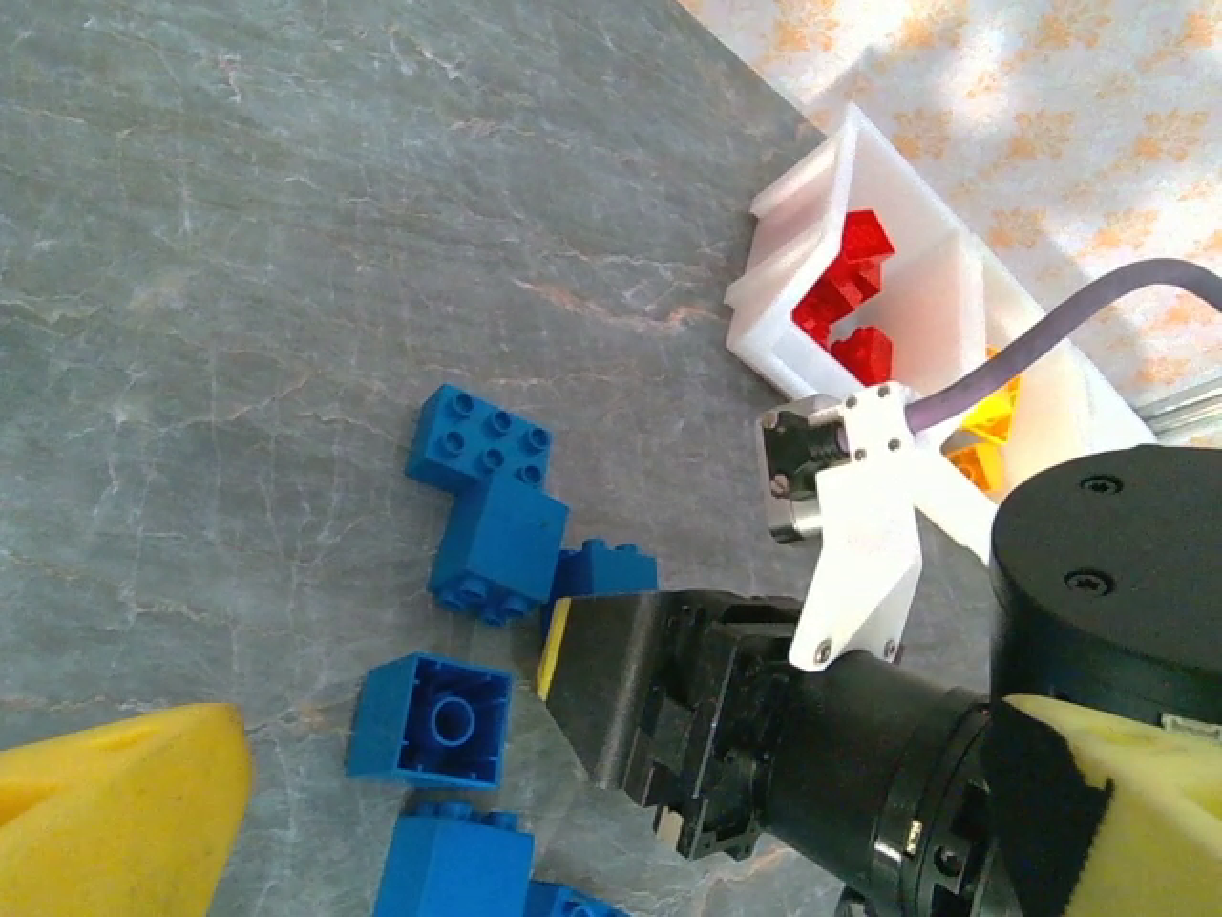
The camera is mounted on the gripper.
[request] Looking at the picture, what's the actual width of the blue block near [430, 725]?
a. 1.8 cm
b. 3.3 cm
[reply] b
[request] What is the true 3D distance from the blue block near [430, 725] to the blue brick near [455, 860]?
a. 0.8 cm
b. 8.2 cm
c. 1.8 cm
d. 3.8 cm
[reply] d
